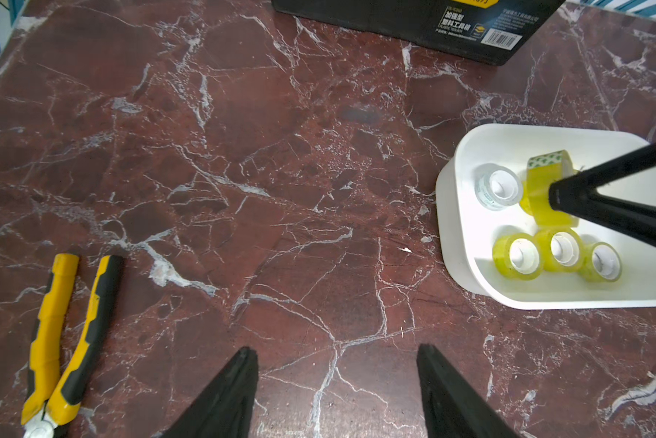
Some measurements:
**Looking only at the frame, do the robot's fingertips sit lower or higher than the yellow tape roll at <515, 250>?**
Lower.

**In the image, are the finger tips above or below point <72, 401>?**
Above.

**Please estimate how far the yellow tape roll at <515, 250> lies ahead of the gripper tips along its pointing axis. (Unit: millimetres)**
174

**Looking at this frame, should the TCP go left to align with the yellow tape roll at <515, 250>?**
No.

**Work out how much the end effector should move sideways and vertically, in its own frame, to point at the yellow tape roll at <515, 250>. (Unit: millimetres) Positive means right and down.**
(205, 74)

